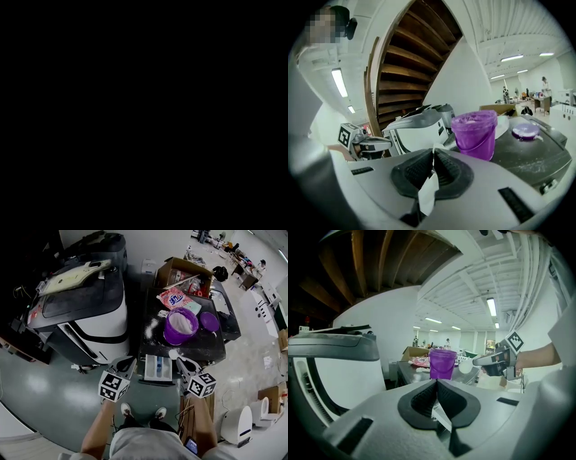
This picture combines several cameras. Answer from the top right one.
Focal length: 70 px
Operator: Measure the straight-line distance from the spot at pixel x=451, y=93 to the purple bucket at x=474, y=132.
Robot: approx. 4.7 feet
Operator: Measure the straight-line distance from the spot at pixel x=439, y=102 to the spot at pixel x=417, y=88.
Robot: approx. 2.0 feet
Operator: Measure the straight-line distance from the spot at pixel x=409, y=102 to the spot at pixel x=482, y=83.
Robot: approx. 5.8 feet
